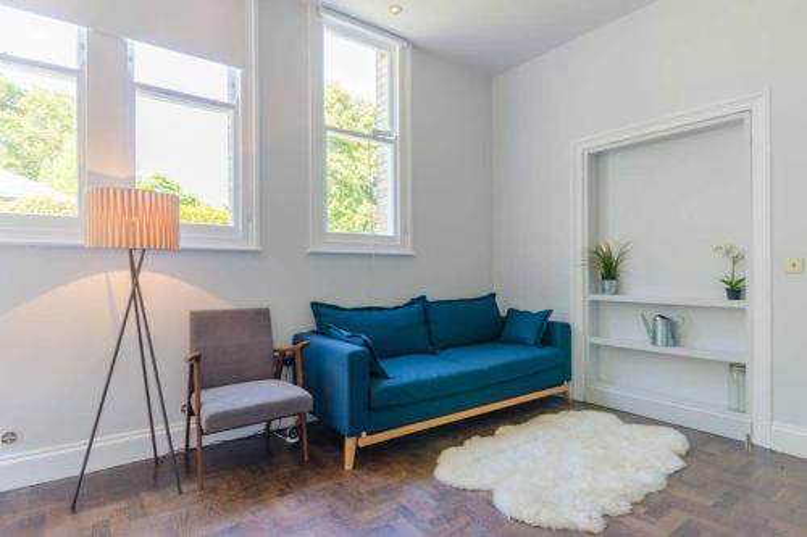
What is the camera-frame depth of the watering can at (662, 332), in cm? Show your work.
Edge pixels: (644, 327), (677, 327)
True size across the view ≈ 25.8 cm
Size in the image = 677 − 644 = 33 px
Focal length ≈ 450 px
Depth = focal length × true size ÷ size in the image = 450 × 25.8 ÷ 33 = 351.8 cm
